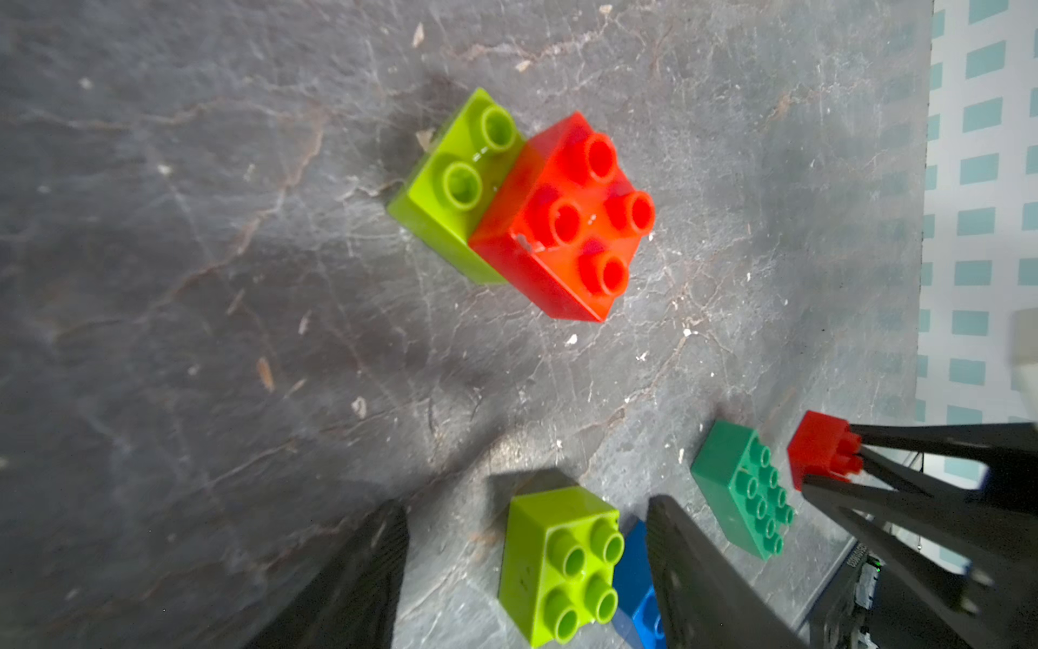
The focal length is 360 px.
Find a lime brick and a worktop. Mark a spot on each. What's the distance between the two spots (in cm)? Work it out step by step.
Lime brick: pixel (562, 562), depth ~ 10.0 cm
Worktop: pixel (224, 281), depth ~ 7.5 cm
Offset across the image ~ 10.2 cm
Depth offset = 10.0 - 7.5 = 2.5 cm
Total distance = sqrt(offset across the image**2 + depth offset**2) = sqrt(10.2**2 + 2.5**2) = 10.5 cm
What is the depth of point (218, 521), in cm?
7.6
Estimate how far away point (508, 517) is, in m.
0.12
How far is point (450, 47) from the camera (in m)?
0.10
